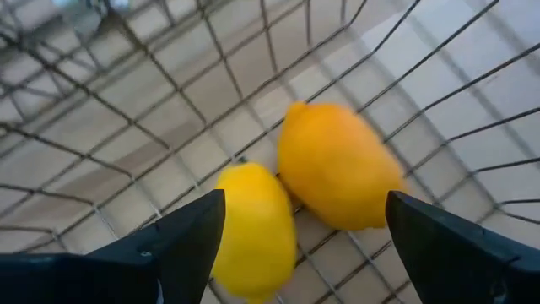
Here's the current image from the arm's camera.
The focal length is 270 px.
Does nudging the orange @ x=338, y=169 on its left side, as the camera sees it, move it closer or farther, relative to the lemon @ x=251, y=228? Answer in JSON.
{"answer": "farther"}
If I'm looking into the lens and want the lemon @ x=251, y=228 moved next to the orange @ x=338, y=169, do I move it to my right or left? Answer in JSON.
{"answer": "left"}
